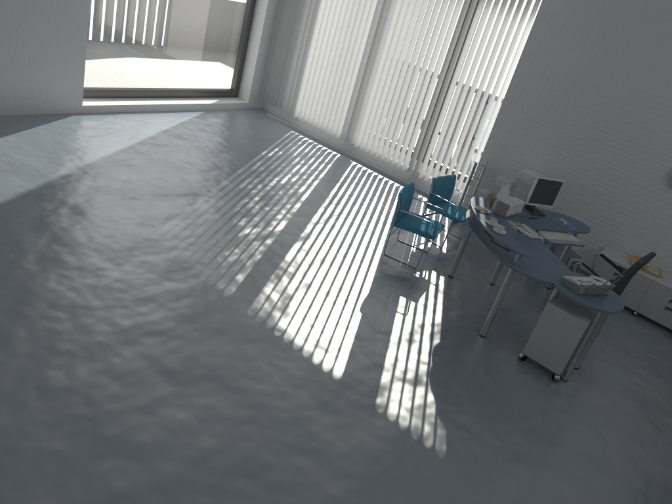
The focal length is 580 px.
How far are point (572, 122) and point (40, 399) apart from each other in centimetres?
627

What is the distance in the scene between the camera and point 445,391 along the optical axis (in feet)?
14.4

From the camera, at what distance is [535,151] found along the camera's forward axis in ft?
23.9

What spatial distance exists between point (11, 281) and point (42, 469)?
1751 mm

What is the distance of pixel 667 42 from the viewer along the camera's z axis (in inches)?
245

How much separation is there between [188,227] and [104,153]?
5.97 ft

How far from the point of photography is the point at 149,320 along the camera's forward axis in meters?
4.22

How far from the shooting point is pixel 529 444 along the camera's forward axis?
162 inches

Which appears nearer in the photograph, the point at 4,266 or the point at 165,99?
the point at 4,266

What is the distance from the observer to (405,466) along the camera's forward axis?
11.9 feet

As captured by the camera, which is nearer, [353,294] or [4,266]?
[4,266]

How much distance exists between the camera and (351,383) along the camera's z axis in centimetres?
419

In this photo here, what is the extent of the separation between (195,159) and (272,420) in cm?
442

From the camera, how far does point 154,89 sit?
8.65 metres

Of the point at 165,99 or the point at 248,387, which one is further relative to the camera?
the point at 165,99

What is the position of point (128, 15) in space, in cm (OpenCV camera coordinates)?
(-279, -319, 784)

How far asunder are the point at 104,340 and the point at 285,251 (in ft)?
7.13

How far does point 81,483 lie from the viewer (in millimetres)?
2934

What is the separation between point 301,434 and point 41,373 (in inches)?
63.6

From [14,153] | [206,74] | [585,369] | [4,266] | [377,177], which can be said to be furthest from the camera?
[206,74]

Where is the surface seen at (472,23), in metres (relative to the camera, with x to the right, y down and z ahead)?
(1.75, -2.94, 7.48)

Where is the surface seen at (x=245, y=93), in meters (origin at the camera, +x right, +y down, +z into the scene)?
(-1.54, -2.69, 9.87)

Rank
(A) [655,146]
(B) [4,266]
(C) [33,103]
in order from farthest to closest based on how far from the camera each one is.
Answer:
1. (C) [33,103]
2. (A) [655,146]
3. (B) [4,266]
